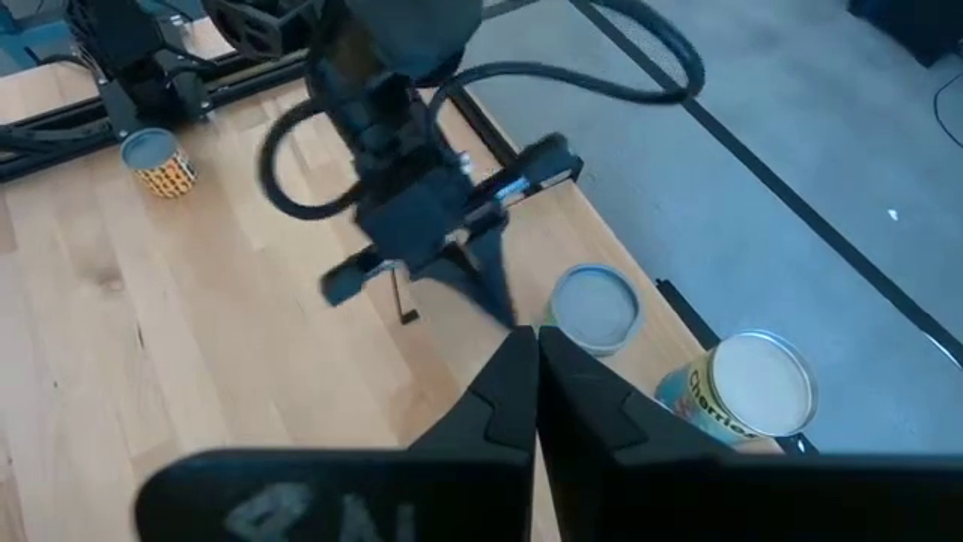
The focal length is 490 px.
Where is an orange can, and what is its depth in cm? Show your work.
Pixel: (152, 152)
Edges: (141, 181), (177, 144)
Apparent size = √((177 − 141)² + (181 − 144)²) = 52 px
True size ≈ 6.1 cm
Distance from the camera = focal length × true size / apparent size = 490 × 6.1 / 52 = 57.5 cm
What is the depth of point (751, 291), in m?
1.551
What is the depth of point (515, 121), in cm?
182.9
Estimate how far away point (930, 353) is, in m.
1.490
